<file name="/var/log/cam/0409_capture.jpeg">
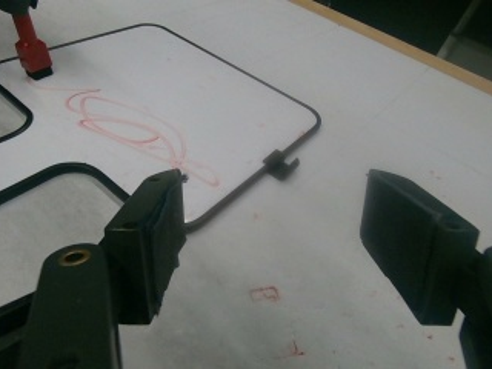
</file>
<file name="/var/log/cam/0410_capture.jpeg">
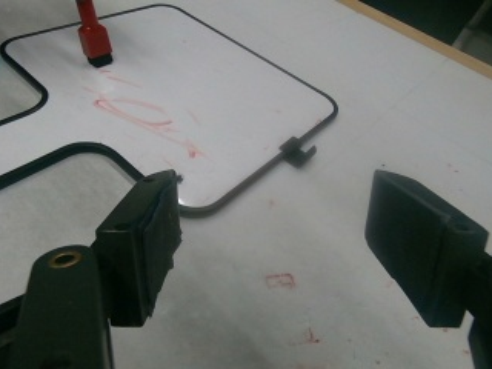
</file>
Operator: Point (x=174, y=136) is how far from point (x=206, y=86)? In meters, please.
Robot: 0.059 metres
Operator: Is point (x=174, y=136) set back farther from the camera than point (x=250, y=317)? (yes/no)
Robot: yes
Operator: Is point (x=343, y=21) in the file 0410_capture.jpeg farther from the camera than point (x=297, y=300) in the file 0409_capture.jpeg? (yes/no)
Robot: yes
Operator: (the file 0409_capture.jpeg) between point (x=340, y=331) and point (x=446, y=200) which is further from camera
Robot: point (x=446, y=200)
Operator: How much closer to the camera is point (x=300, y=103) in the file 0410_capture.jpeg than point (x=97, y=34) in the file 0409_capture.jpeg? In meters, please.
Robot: 0.046 metres
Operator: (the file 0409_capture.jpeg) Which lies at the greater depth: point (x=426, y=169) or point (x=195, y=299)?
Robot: point (x=426, y=169)
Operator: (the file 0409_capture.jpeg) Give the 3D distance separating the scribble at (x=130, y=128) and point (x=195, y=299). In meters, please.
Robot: 0.122 metres
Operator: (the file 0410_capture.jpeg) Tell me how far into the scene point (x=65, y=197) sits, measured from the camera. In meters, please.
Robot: 0.166 metres
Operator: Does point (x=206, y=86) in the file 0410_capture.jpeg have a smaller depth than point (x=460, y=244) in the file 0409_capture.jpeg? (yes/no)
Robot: no
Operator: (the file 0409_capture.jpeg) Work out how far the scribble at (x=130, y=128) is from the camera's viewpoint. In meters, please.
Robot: 0.217 metres
